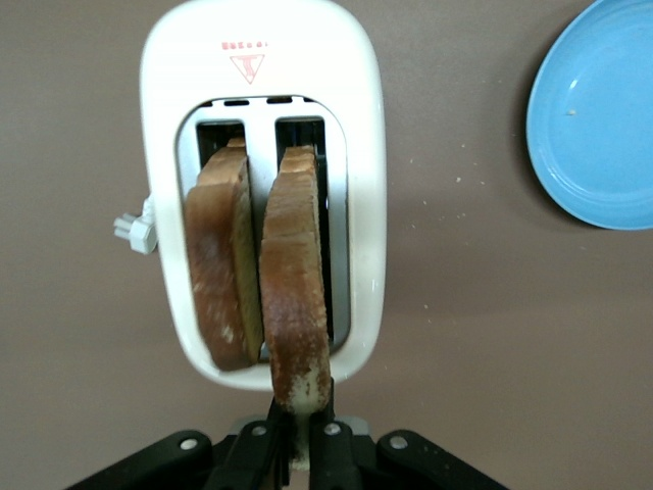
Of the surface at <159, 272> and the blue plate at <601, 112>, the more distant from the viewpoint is the surface at <159, 272>.
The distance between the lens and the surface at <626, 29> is 0.317 m.
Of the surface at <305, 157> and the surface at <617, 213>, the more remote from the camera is the surface at <617, 213>.
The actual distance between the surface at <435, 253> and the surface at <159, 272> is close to 0.273 m.
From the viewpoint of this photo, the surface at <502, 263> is 0.384 m away.
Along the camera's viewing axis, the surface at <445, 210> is 0.371 m out.
